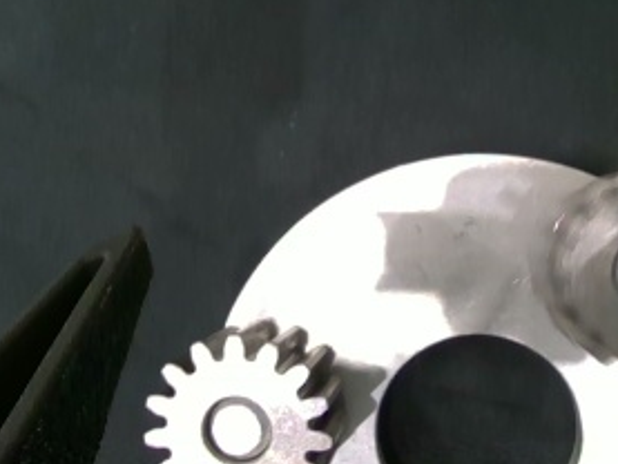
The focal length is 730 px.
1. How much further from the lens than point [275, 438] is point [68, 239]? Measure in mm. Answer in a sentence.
The offset in depth of point [68, 239] relative to point [275, 438] is 49 millimetres.
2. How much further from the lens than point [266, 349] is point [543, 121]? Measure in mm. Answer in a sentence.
The offset in depth of point [543, 121] relative to point [266, 349] is 26 millimetres.
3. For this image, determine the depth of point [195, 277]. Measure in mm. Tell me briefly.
The range from the camera to point [195, 277] is 197 millimetres.
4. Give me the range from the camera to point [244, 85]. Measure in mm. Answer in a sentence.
Relative to the camera, point [244, 85] sits at a depth of 195 millimetres.
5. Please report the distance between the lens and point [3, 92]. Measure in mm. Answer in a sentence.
Relative to the camera, point [3, 92] sits at a depth of 208 millimetres.
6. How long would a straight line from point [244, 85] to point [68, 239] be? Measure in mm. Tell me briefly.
The distance from point [244, 85] to point [68, 239] is 64 millimetres.
